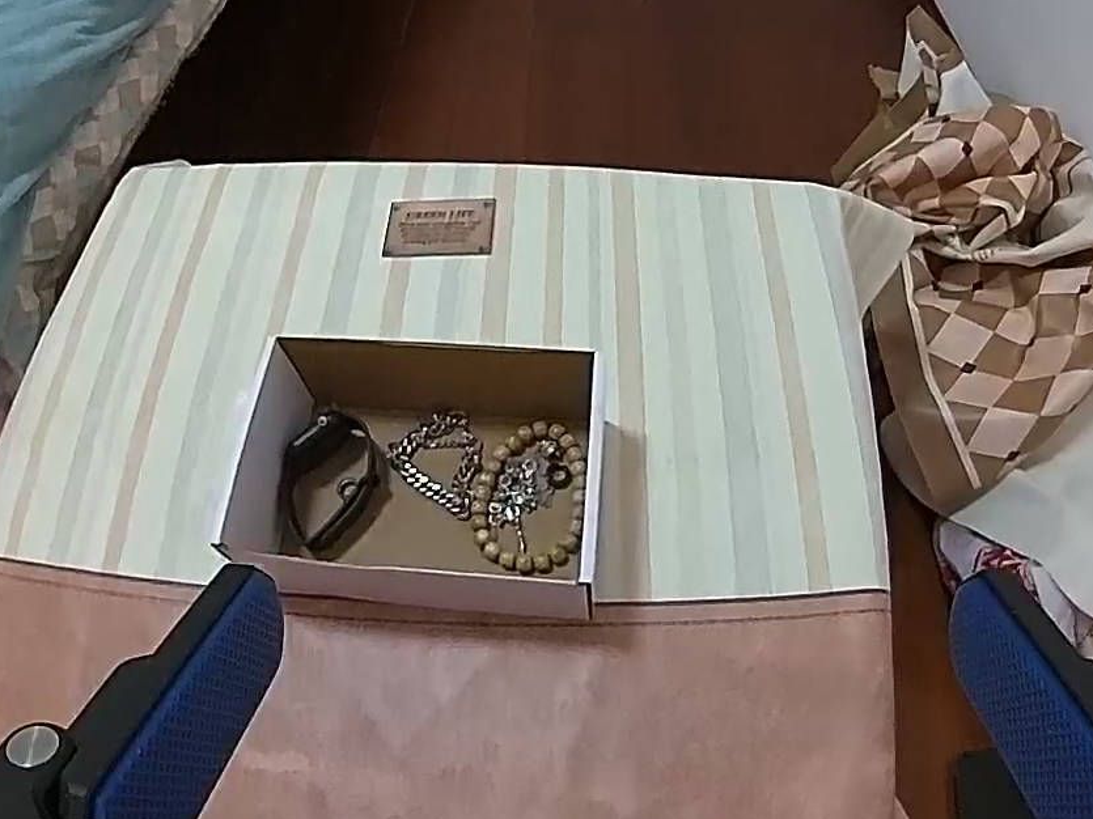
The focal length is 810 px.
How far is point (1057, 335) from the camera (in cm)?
75.3
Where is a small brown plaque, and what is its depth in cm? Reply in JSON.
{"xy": [427, 224], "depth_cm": 54.1}
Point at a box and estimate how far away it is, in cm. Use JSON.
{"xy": [318, 370], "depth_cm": 42.8}
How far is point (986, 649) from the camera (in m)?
0.097
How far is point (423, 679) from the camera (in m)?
0.378
